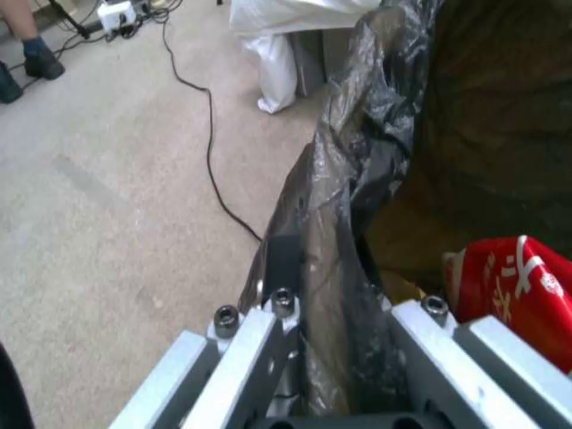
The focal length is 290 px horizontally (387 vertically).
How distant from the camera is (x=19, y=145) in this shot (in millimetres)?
1100

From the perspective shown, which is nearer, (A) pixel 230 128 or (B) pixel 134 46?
(A) pixel 230 128

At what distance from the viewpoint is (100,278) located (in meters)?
0.705

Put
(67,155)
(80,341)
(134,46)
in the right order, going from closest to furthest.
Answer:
(80,341) < (67,155) < (134,46)

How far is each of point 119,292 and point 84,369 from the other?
13.6 centimetres

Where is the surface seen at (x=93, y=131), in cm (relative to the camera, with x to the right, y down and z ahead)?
(-70.6, -23.0, 107.2)

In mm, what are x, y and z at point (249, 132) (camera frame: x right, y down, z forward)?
(-112, -193, 919)

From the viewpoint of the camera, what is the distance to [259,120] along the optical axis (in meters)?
0.945

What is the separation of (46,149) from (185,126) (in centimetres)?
53.9

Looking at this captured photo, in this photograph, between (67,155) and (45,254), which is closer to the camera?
(45,254)

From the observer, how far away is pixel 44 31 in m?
1.733

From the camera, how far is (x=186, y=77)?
46.53 inches

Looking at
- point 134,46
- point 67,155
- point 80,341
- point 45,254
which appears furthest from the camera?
point 134,46

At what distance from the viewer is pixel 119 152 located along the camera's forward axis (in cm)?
97.6

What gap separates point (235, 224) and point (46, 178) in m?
0.715

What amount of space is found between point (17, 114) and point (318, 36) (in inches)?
50.82

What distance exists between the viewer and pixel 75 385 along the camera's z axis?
57.3cm

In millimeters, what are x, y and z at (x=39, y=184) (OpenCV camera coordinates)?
(-802, -73, 947)

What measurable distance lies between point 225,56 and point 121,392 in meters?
1.005

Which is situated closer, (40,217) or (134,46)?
(40,217)

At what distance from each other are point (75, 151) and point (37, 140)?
0.220 metres

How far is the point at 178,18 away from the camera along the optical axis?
1535mm

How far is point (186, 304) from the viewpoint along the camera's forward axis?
631mm
